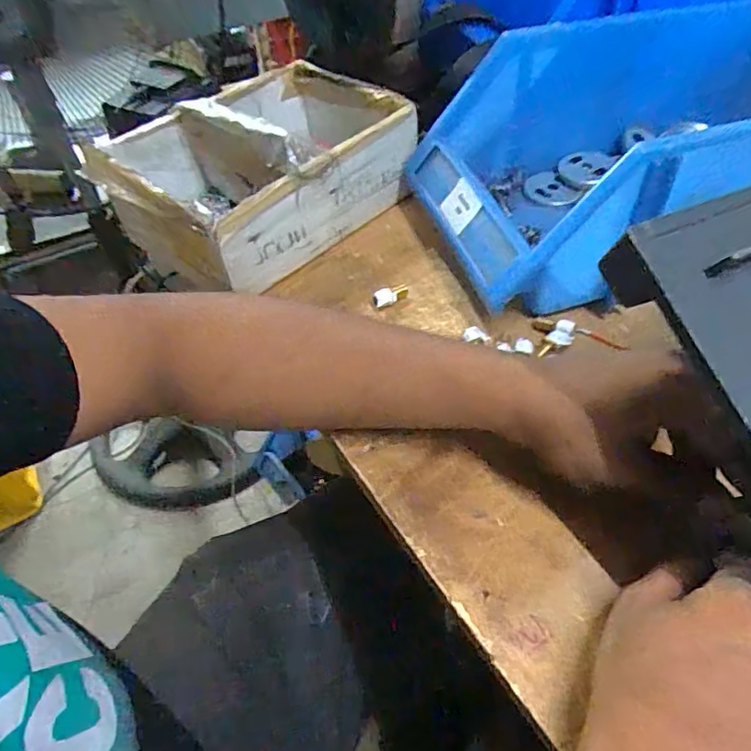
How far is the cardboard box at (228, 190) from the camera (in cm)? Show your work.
Edges: (120, 226), (414, 106)
Actual size ≈ 26.2 cm
Apparent size = √((414 - 120)² + (226 - 106)²) = 318 px
Focal length ≈ 560 px
Depth = focal length × actual size / apparent size = 560 × 26.2 / 318 = 46.1 cm
